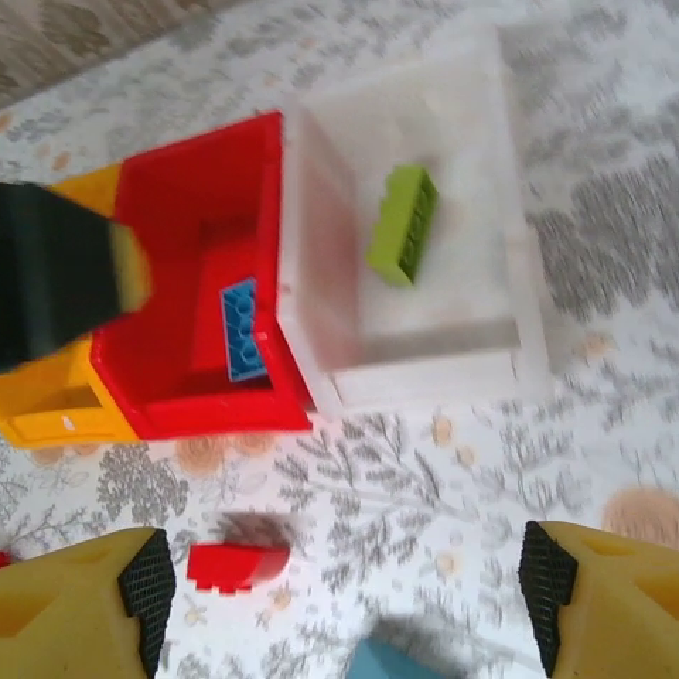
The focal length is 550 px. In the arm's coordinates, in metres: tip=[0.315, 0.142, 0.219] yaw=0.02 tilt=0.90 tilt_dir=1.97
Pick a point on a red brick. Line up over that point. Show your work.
Red brick: pixel (236, 566)
Spot straight below the gripper: (523, 551)
Gap right in the image ≈ -0.144 m
Gap up in the image ≈ -0.005 m
Image right, in the arm's axes = (cos(yaw), sin(yaw)) = (cos(0.02), sin(0.02)) = (1.000, 0.020)
Image up, in the arm's axes = (-sin(yaw), cos(yaw)) = (-0.020, 1.000)
Move = gap right · image right + gap up · image up = -0.144 · (1.000, 0.020) + (-0.005) · (-0.020, 1.000) = (-0.144, -0.008) m
Goal = tip + move = (0.315, 0.142) + (-0.144, -0.008) = (0.171, 0.134) m
Length of the move = √((-0.144)² + (-0.008)²) = 0.144 m
Lined up already (within 0.02 m)? 0.144 ≥ 0.02, so no
